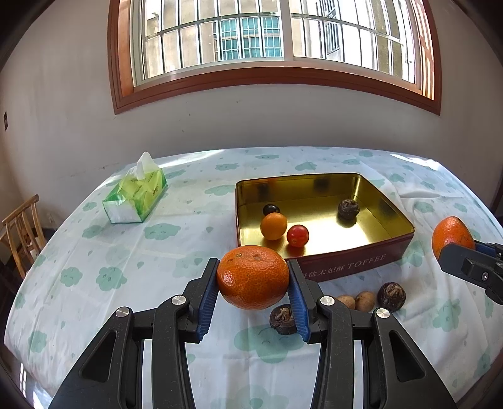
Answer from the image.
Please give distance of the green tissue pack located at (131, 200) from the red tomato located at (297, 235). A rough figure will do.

Looks like 285 millimetres.

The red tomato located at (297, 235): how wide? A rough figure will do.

Just about 30 millimetres.

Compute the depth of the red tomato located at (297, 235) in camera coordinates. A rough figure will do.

That's 242 millimetres.

